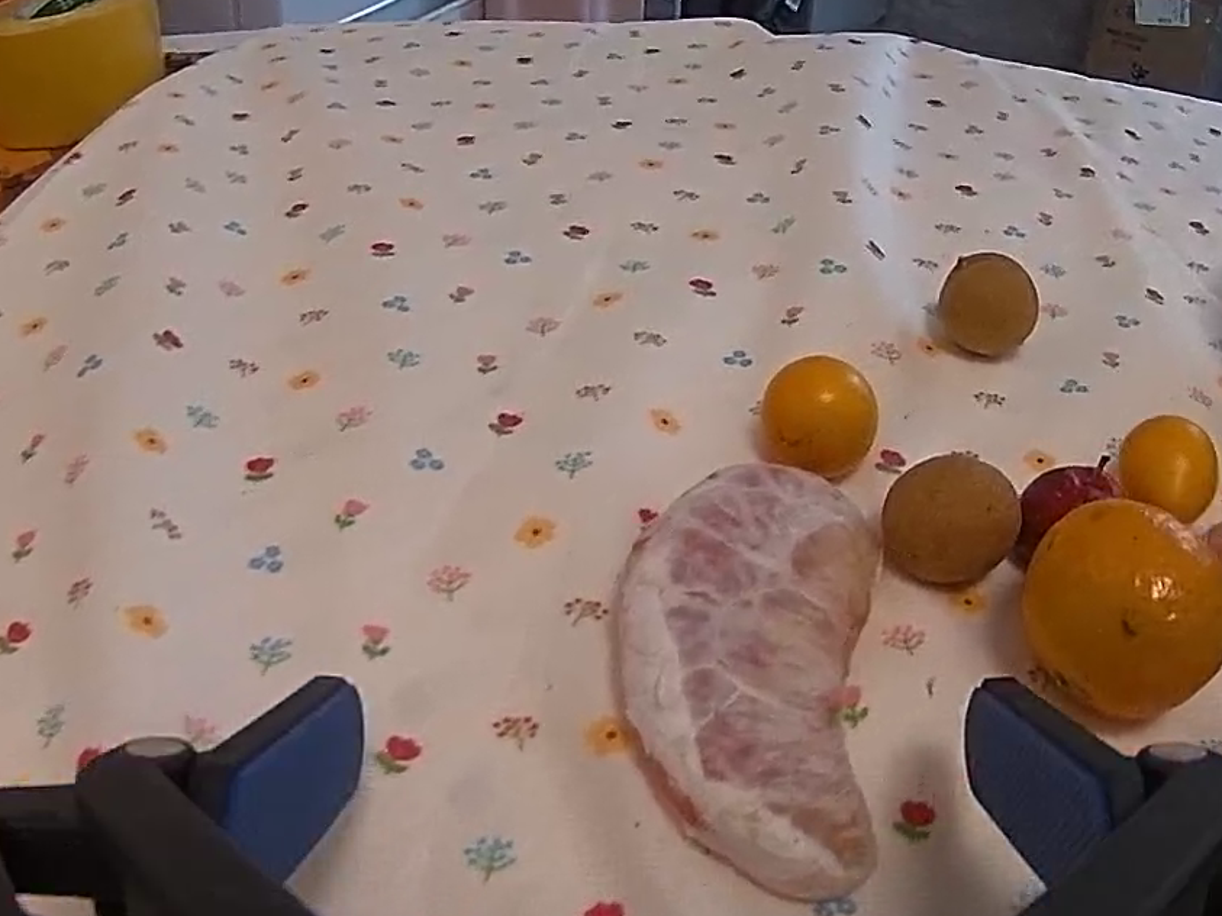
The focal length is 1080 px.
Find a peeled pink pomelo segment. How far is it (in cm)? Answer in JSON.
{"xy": [747, 596], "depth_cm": 18.1}
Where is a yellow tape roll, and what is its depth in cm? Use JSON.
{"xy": [63, 52], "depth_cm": 34.2}
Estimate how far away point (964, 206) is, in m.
0.339
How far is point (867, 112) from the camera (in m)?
0.372
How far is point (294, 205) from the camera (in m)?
0.311
